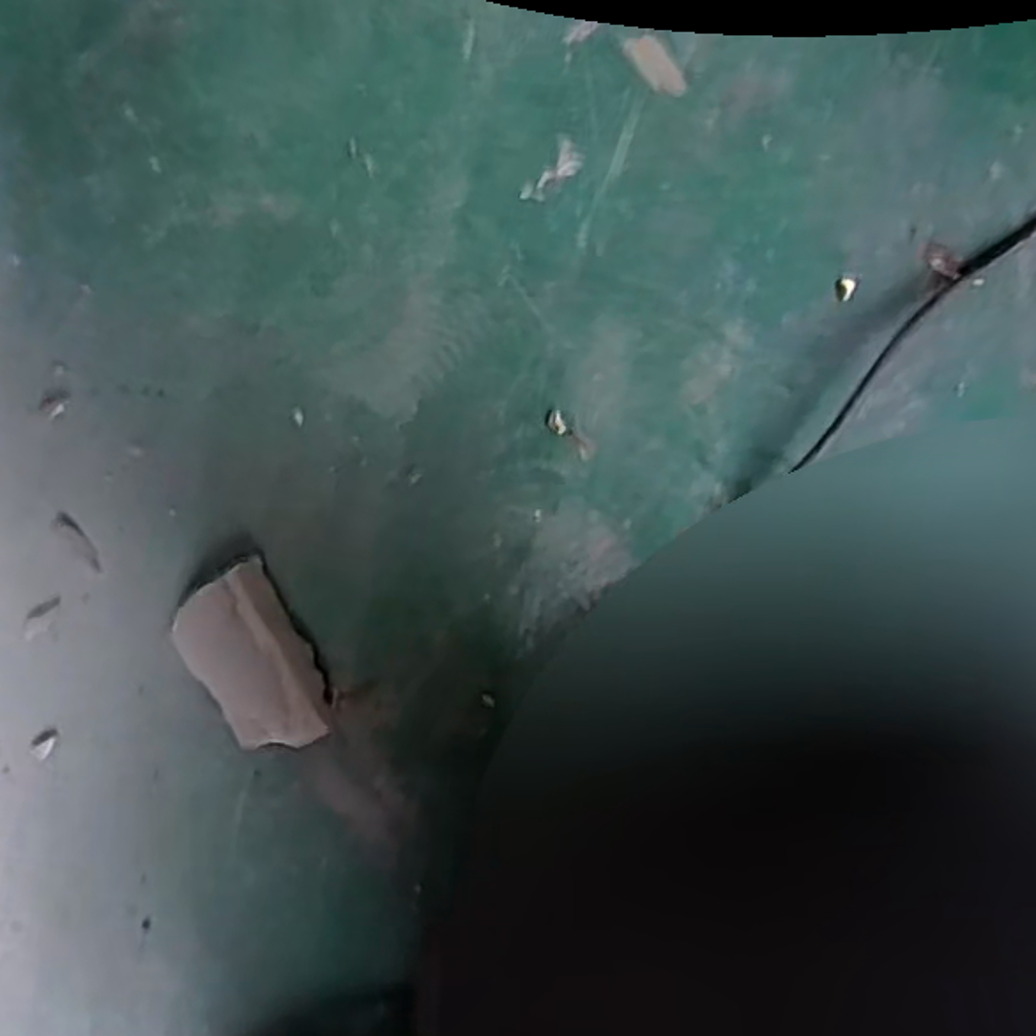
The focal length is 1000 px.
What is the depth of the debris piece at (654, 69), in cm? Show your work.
Endpoints: (635, 36), (678, 97)
Real size ≈ 3.7 cm
Apparent size = √((678 - 635)² + (97 - 36)²) = 75 px
Distance from the camera = focal length × real size / apparent size = 1000 × 3.7 / 75 = 49.3 cm
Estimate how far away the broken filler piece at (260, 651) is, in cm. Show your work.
Endpoints: (208, 581), (303, 747)
Real size ≈ 10.5 cm
Apparent size = √((303 - 208)² + (747 - 581)²) = 191 px
Distance from the camera = focal length × real size / apparent size = 1000 × 10.5 / 191 = 55.0 cm
